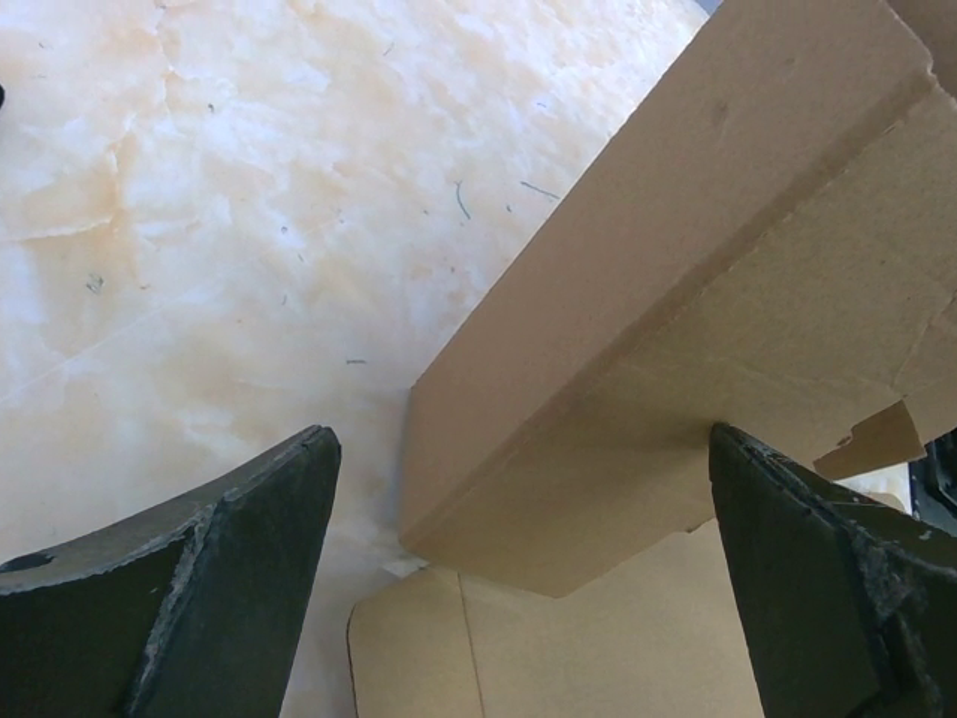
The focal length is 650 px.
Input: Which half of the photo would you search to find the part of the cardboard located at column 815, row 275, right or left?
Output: Right.
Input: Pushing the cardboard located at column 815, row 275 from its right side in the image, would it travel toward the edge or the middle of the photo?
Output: The middle.
